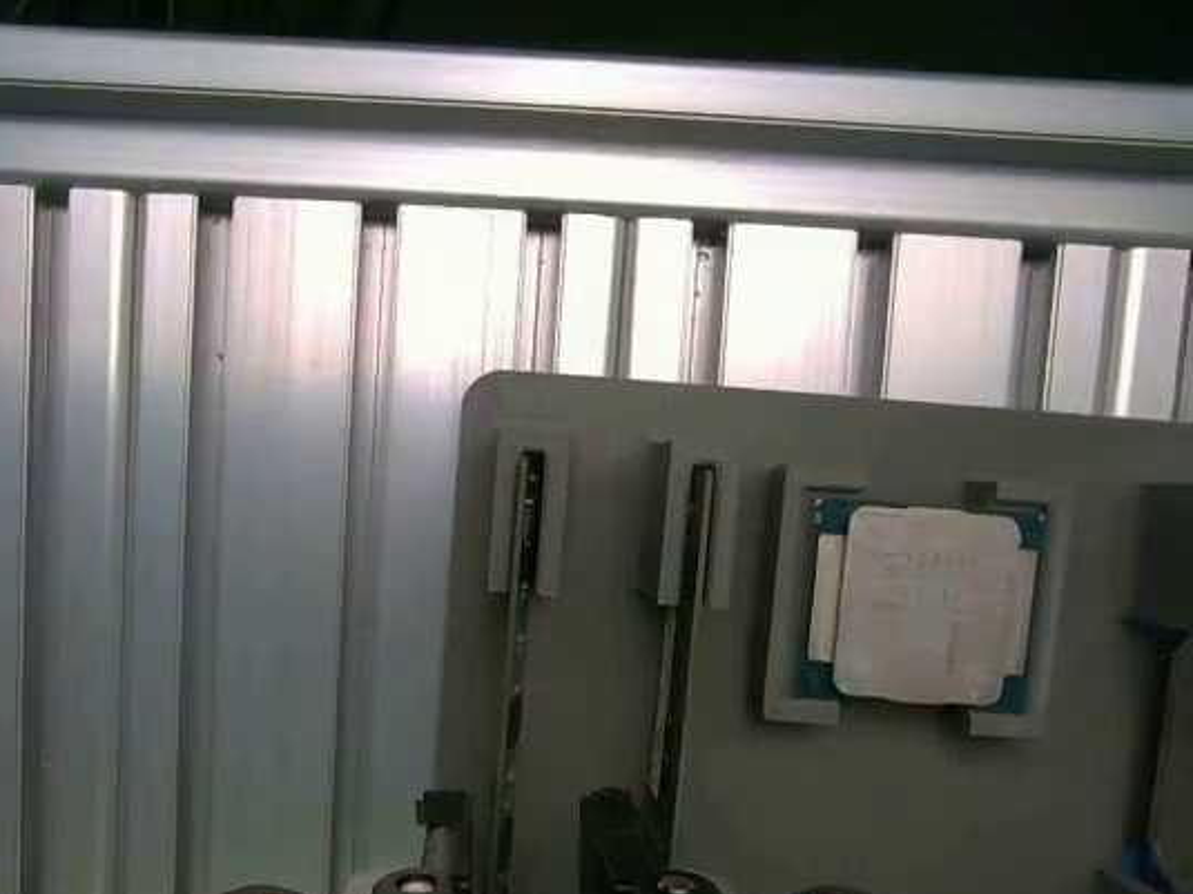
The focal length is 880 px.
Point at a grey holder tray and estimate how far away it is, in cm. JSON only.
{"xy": [835, 846], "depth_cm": 20.3}
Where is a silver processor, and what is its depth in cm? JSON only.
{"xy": [924, 607], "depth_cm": 18.6}
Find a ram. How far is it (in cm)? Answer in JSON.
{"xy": [520, 647], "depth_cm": 19.2}
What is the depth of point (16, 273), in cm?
20.5
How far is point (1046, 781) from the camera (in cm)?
20.1
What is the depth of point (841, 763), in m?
0.202
